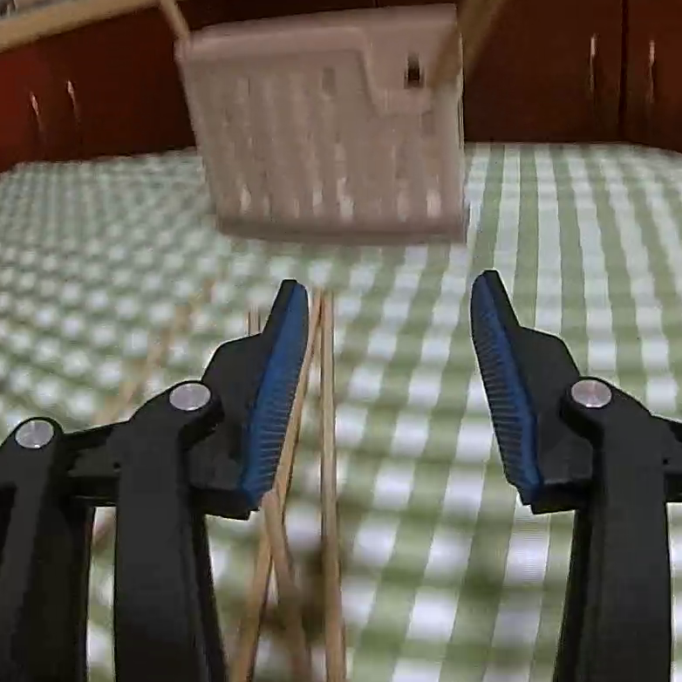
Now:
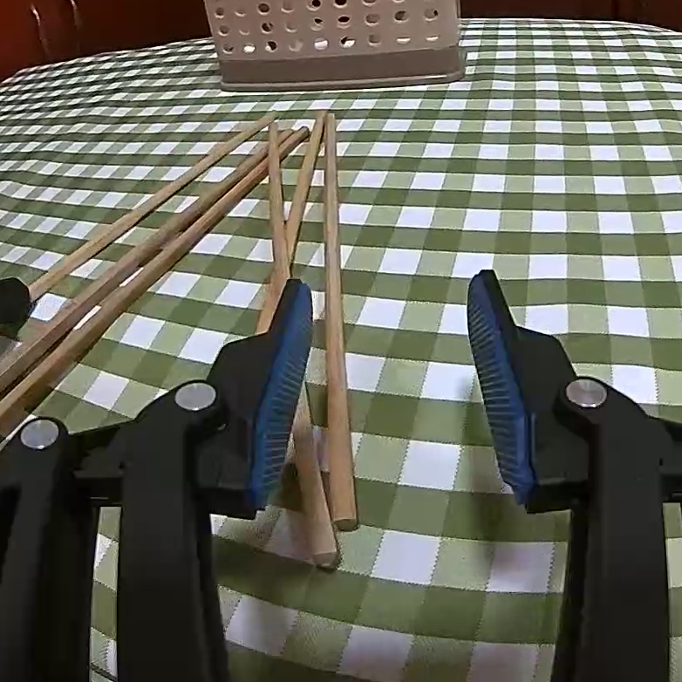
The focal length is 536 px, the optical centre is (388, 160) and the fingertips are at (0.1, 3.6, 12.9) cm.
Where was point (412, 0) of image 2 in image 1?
[414, 162]
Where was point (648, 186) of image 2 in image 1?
[637, 355]
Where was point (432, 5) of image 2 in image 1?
[434, 169]
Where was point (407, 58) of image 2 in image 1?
[408, 220]
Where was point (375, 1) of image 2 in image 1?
[375, 161]
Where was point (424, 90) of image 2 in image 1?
[425, 255]
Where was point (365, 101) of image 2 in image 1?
[364, 271]
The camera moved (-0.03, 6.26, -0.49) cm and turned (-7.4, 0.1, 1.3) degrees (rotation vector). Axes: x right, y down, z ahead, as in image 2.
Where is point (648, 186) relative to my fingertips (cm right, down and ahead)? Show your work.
Same point in image 1: (637, 355)
Lens distortion: too large to triangulate
Depth ≈ 23.3 cm
Right of the camera ≈ 12.3 cm
Down from the camera ≈ 1.2 cm
From the fingertips = (right, down, depth) − fingertips = (12.3, 1.2, 23.3) − (0.1, 3.6, 12.9) = (12.2, -2.4, 10.4) cm
Would the fingertips close on that exact spot? no
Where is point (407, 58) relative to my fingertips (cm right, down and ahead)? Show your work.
Same point in image 1: (408, 220)
Lens distortion: small
With the camera's turn undone = (408, 220) rotated by (7.4, -0.1, -1.3) degrees = (408, 150)
Disparity in y = 150 − 58 = 92 px
Pixels from centre = 150 − 160 = -10 px
Depth = (focal length × move down − pixels from centre × move ahead) ÷ disparity = (536 × 6.26 − (-10) × (-0.49)) ÷ 92 = (3355.36 − 4.9) ÷ 92 = 3350.46 ÷ 92 = 36.4 cm
Right of the camera = (x − centre x) × depth ÷ focal length = (407 − 388) × 36.4 ÷ 536 = 1.3 cm
Down from the camera = (y − centre y) × depth ÷ focal length = (58 − 160) × 36.4 ÷ 536 = -6.9 cm
From the fingertips = (right, down, depth) − fingertips = (1.3, -6.9, 36.4) − (0.1, 3.6, 12.9) = (1.2, -10.5, 23.5) cm
Would the fingertips close on that exact spot? no
